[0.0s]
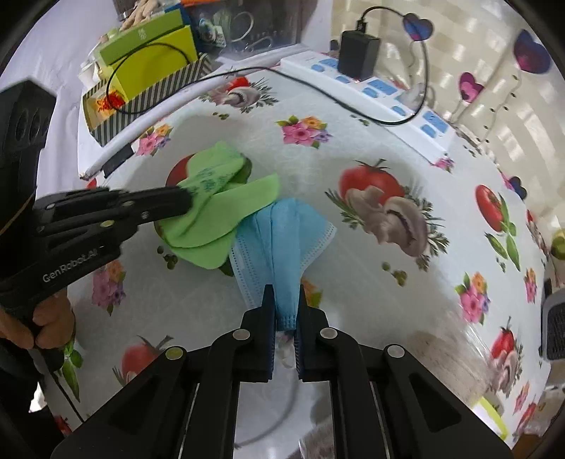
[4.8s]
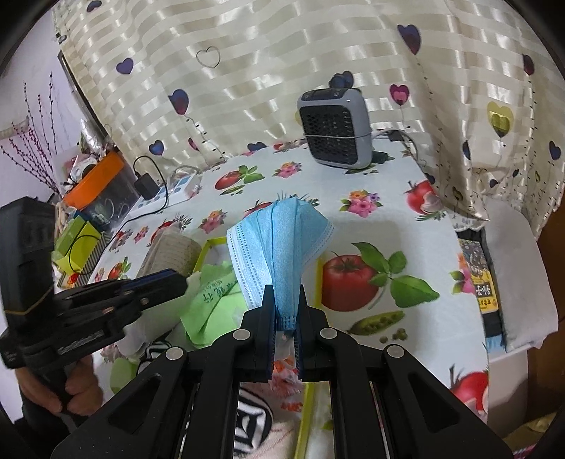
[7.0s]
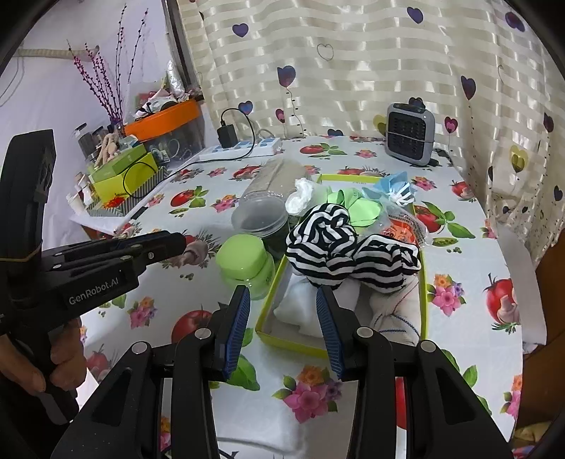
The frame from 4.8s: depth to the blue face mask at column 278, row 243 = 113 millimeters.
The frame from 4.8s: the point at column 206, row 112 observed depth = 414 millimeters.
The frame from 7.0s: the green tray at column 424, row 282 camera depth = 177 millimeters.
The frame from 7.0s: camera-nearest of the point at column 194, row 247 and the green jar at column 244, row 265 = The green jar at column 244, row 265.
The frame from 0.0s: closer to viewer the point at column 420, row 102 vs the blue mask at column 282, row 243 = The blue mask at column 282, row 243.
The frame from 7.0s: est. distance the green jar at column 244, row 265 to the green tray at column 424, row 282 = 180 millimeters.
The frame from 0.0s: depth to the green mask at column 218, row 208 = 143 millimeters.
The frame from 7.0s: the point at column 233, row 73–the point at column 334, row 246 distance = 624 millimeters.
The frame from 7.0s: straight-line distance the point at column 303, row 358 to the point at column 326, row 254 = 102 millimeters.
